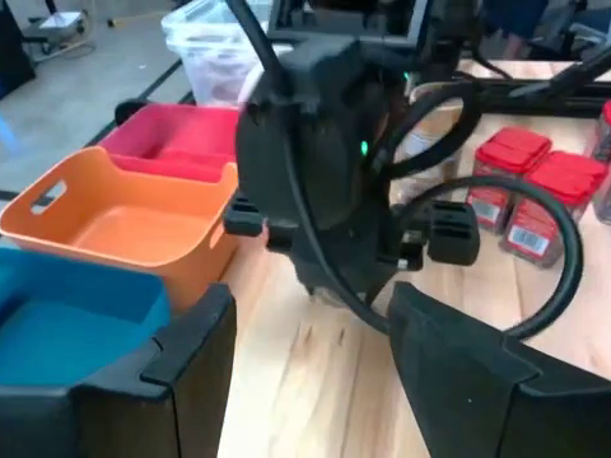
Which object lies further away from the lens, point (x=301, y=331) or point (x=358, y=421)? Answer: It would be point (x=301, y=331).
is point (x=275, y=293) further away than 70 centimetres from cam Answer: no
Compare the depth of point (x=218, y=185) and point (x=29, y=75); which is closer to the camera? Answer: Should be point (x=218, y=185).
